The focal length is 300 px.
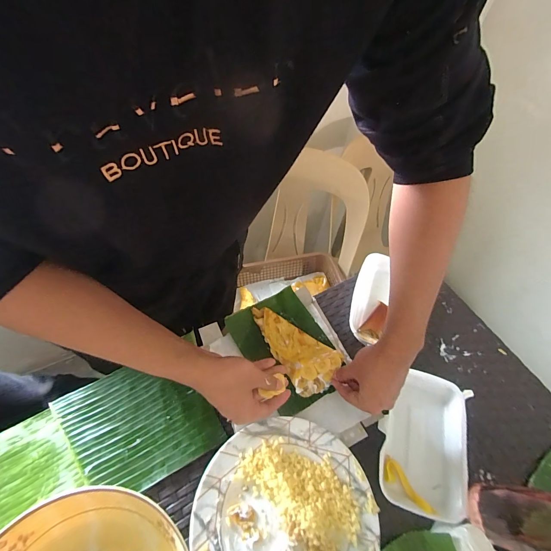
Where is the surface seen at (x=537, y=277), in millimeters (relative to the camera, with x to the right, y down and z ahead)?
(642, 4, 736)

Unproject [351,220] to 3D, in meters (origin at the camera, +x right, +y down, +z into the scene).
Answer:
(0.201, -0.146, 0.792)

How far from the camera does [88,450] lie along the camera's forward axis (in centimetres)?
39.5

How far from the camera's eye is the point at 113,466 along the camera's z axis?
391 millimetres

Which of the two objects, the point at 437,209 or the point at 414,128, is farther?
the point at 437,209

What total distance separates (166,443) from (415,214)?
428mm

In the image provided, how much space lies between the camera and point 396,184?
34.7cm

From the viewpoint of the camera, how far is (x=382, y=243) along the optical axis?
3.437 ft

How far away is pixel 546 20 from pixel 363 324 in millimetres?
753

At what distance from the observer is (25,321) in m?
0.262

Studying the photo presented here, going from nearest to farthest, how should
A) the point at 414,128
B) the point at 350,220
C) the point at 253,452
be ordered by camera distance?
1. the point at 414,128
2. the point at 253,452
3. the point at 350,220

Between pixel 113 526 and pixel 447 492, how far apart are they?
1.363 feet

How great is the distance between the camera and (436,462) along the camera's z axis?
41.6 cm

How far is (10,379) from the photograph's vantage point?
1.986 feet

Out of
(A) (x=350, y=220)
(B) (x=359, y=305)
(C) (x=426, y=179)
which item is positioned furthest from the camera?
(A) (x=350, y=220)

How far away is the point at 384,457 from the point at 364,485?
45mm

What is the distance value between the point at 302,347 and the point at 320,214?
32.19 inches

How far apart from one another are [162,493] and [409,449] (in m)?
0.337

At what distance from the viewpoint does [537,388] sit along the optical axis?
0.480 metres

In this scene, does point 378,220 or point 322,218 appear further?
point 322,218

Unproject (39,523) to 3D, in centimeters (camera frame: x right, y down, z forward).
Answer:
(-25.7, 27.0, 32.7)

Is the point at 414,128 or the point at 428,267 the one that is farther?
the point at 428,267

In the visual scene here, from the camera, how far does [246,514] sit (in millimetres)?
368
